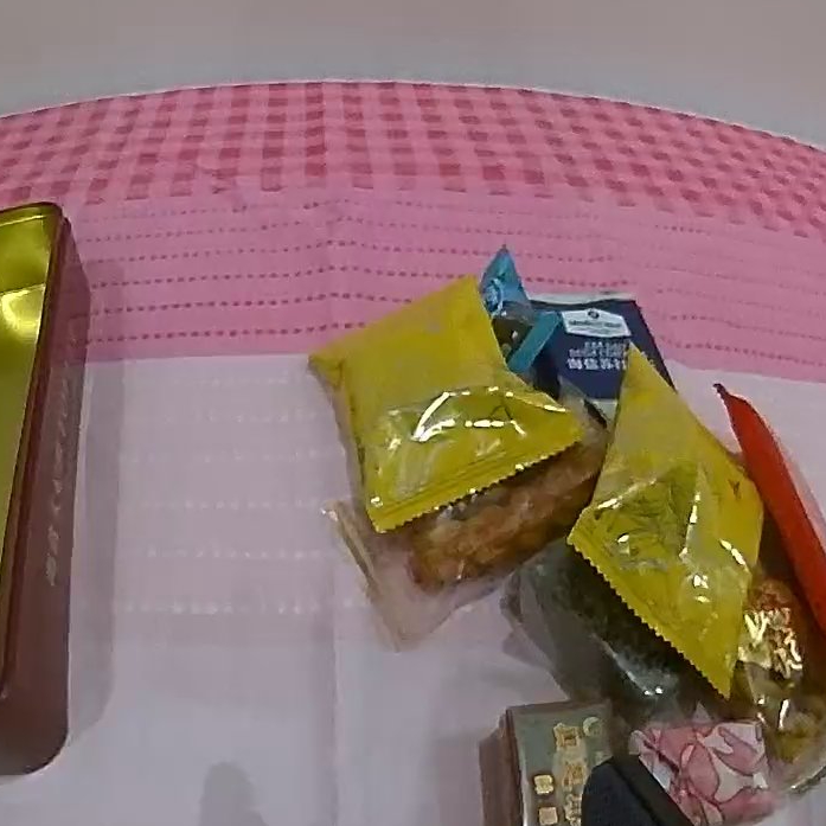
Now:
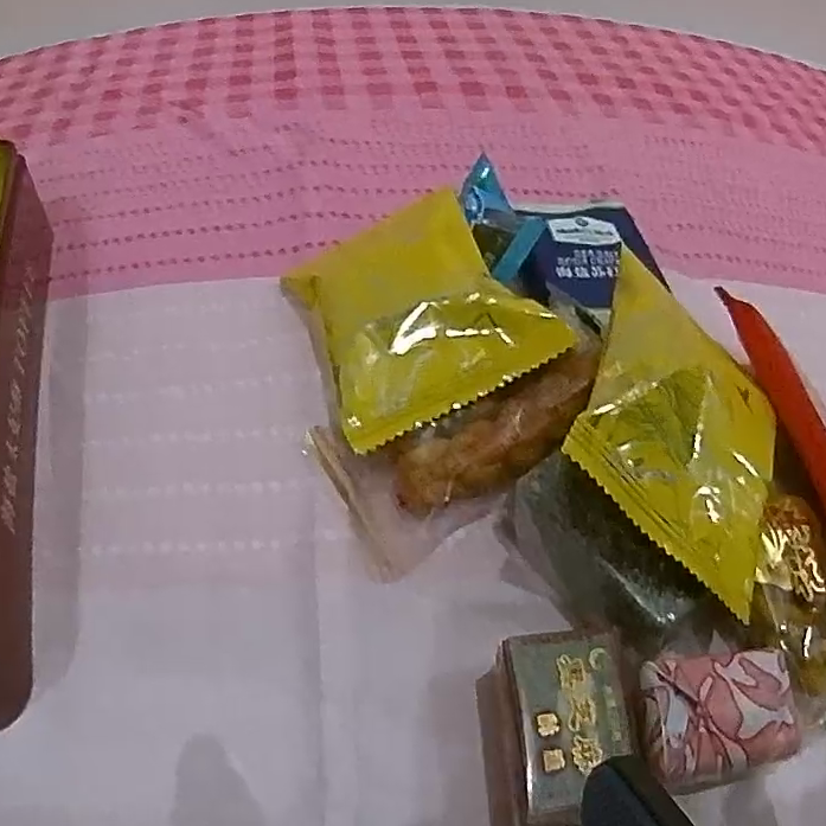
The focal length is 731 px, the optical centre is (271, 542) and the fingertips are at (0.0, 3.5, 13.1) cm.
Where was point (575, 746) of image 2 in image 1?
[567, 803]
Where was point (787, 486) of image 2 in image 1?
[771, 571]
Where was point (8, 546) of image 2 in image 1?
[50, 600]
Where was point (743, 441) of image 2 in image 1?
[732, 531]
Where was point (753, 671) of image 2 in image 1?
[731, 740]
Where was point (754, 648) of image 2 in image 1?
[733, 720]
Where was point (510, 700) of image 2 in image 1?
[510, 761]
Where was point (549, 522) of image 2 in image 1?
[551, 602]
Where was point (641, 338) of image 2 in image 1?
[643, 433]
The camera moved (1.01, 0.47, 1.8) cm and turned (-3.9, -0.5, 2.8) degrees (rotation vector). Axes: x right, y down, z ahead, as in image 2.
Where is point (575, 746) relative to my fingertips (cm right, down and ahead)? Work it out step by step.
Match in image 1: (567, 803)
Lens distortion: too large to triangulate
Depth ≈ 15.3 cm
Right of the camera ≈ 7.0 cm
Down from the camera ≈ 4.7 cm
Offset = (right, down, depth) − fingertips = (7.0, 4.7, 15.3) − (0.0, 3.5, 13.1) = (7.0, 1.2, 2.2) cm
If I closed now, would that point be between the fingertips? no
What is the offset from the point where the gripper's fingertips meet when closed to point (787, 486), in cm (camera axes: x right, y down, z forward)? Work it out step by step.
Match in image 1: (771, 571)
Lens distortion: too large to triangulate
Depth ≈ 17.8 cm
Right of the camera ≈ 15.4 cm
Down from the camera ≈ -1.7 cm
Offset = (right, down, depth) − fingertips = (15.4, -1.7, 17.8) − (0.0, 3.5, 13.1) = (15.4, -5.2, 4.7) cm
If I closed now, would that point be between the fingertips? no
